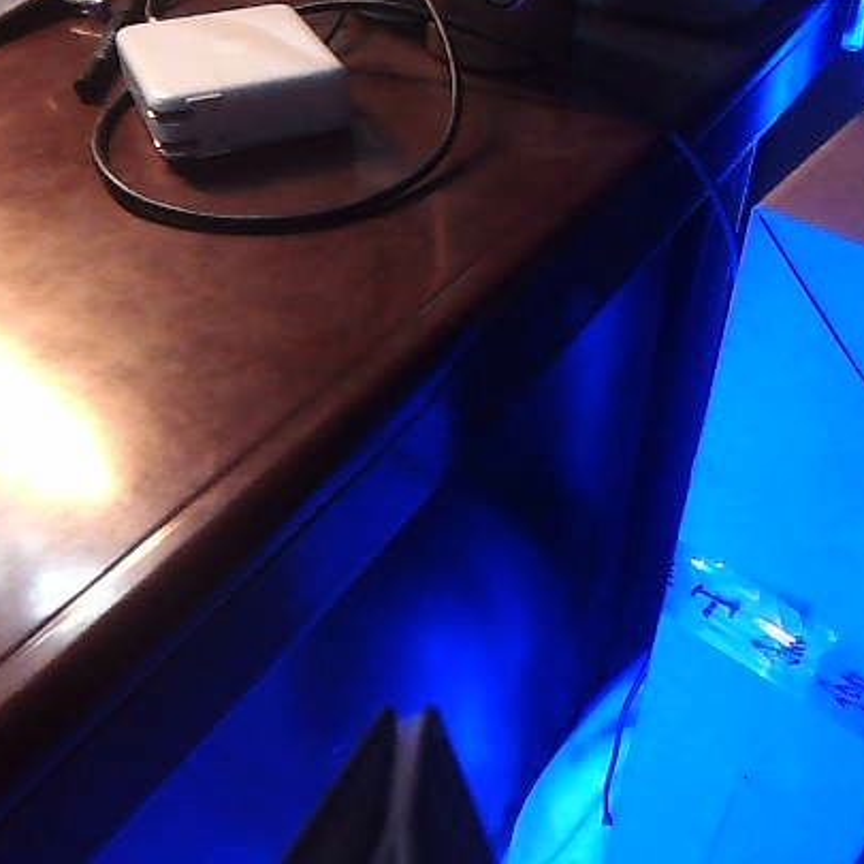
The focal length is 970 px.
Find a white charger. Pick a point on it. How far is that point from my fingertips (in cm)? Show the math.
Where the fingertips would meet: at (407, 726), depth ≈ 9.6 cm
White charger: at (222, 80), depth ≈ 38.4 cm
Ahead = object depth - fingertip depth = 38.4 - 9.6 = 28.8 cm
Right of the fingertips ≈ -10.0 cm
Down from the fingertips ≈ -14.3 cm
Total distance = sqrt(ahead^2 + right^2 + down^2) = sqrt(28.8^2 + (-10.0)^2 + (-14.3)^2) = 33.7 cm
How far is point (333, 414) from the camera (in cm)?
27.6
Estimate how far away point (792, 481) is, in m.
0.358
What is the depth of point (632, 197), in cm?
39.7
